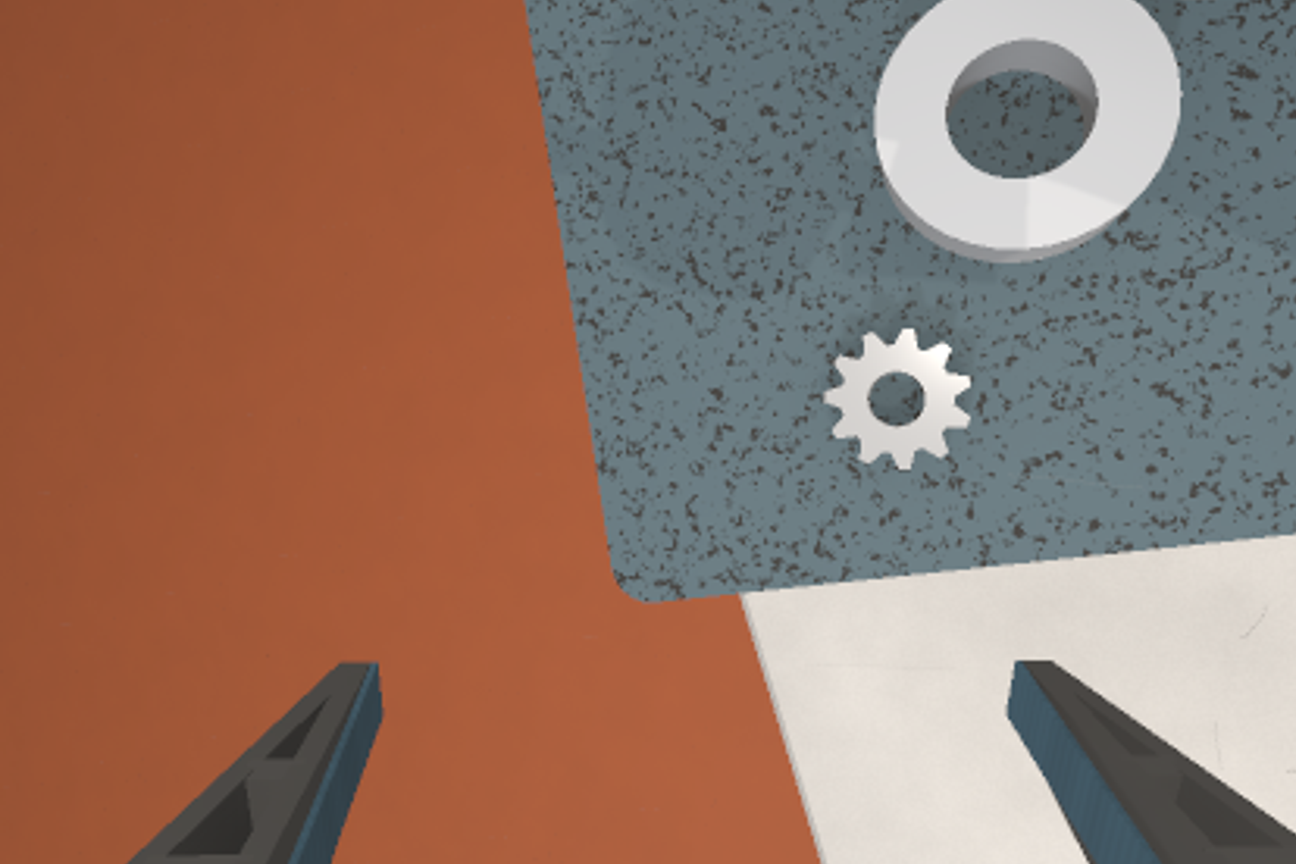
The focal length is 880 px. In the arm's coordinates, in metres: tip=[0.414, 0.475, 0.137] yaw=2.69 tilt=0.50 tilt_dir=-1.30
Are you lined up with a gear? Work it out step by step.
Gear: at (871, 374)
Going straight down, the gripper lands at: (825, 536)
Gap right in the picture ≈ 0.012 m
Gap up in the picture ≈ 0.042 m
Picture right, in the arm's axes = (cos(yaw), sin(yaw)) = (cos(2.69), sin(2.69)) = (-0.900, 0.436)
Picture up, in the arm's axes = (-sin(yaw), cos(yaw)) = (-0.436, -0.900)
Move = gap right · picture right + gap up · picture up = 0.012 · (-0.900, 0.436) + 0.042 · (-0.436, -0.900) = (-0.029, -0.033) m
Target = tip + move = (0.414, 0.475) + (-0.029, -0.033) = (0.385, 0.442) m
Distance to move = √((-0.029)² + (-0.033)²) = 0.044 m
Lined up (within 0.02 m)? 0.044 ≥ 0.02, so no
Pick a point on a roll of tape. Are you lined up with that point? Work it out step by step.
Roll of tape: at (1062, 48)
Going straight down, the gripper lands at: (825, 536)
Gap right in the picture ≈ 0.054 m
Gap up in the picture ≈ 0.115 m
Picture right, in the arm's axes = (cos(yaw), sin(yaw)) = (cos(2.69), sin(2.69)) = (-0.900, 0.436)
Picture up, in the arm's axes = (-sin(yaw), cos(yaw)) = (-0.436, -0.900)
Move = gap right · picture right + gap up · picture up = 0.054 · (-0.900, 0.436) + 0.115 · (-0.436, -0.900) = (-0.099, -0.080) m
Target = tip + move = (0.414, 0.475) + (-0.099, -0.080) = (0.315, 0.395) m
Distance to move = √((-0.099)² + (-0.080)²) = 0.127 m
Lined up (within 0.02 m)? 0.127 ≥ 0.02, so no
